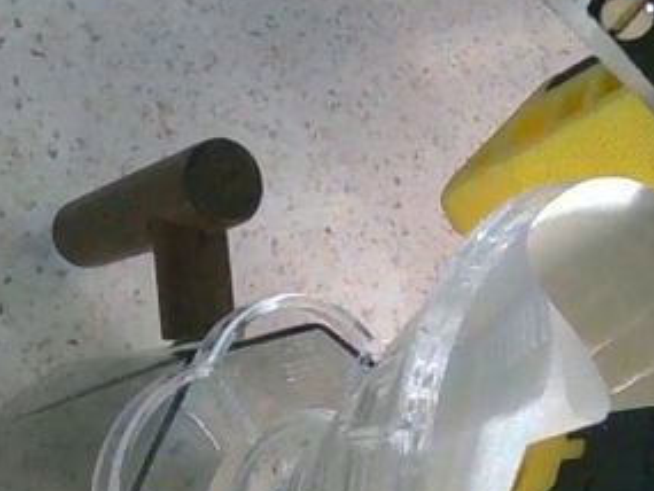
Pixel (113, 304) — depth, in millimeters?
272 mm
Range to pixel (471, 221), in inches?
8.3 in
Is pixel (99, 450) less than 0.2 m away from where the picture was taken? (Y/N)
Y
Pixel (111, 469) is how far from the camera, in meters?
0.158 m
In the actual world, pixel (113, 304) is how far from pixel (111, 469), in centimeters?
11.9 cm
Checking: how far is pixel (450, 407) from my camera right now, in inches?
3.8 in
